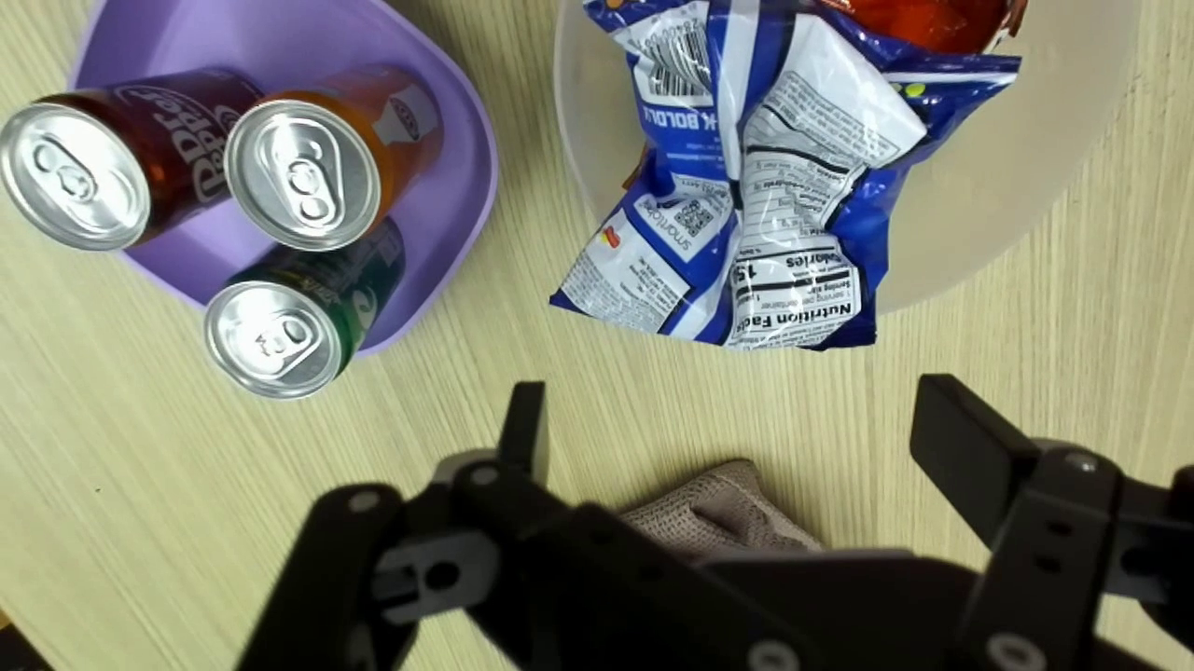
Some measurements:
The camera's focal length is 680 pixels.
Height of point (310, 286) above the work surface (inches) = 4.0
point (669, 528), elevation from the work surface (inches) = 1.5
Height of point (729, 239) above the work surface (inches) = 4.7
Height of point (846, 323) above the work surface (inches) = 4.8
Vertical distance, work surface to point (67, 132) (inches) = 4.3
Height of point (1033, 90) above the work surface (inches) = 2.3
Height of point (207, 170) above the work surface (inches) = 3.0
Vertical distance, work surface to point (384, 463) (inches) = 0.0
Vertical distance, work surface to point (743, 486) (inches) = 0.9
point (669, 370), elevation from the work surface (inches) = 0.0
